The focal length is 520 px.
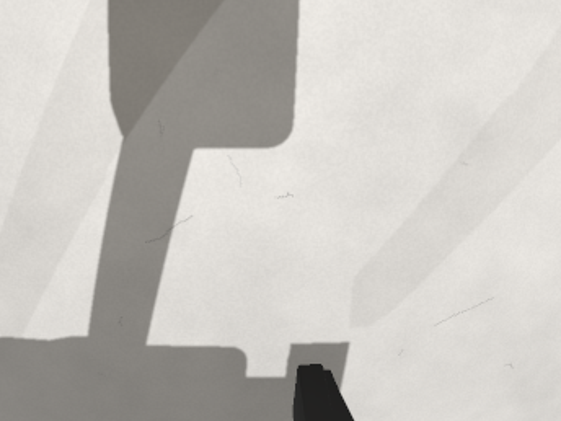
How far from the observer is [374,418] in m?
0.158

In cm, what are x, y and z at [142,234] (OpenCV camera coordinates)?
(-3.3, 0.6, 12.1)

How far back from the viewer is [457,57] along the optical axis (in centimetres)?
11.0

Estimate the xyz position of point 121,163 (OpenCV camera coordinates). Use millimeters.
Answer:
(-36, -11, 113)

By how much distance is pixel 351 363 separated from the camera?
0.146 meters

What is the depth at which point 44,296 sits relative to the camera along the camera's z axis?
12.6 cm

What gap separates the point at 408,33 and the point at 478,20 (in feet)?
0.058

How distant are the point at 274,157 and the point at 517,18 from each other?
6.6 centimetres

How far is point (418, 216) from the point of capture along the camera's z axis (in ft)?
0.416

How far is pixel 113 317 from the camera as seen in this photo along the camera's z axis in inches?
5.15

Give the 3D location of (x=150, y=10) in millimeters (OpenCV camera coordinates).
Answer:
(-26, -41, 99)

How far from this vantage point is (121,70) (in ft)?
0.341

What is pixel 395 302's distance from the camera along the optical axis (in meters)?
0.138

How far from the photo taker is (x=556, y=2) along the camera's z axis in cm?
10.6
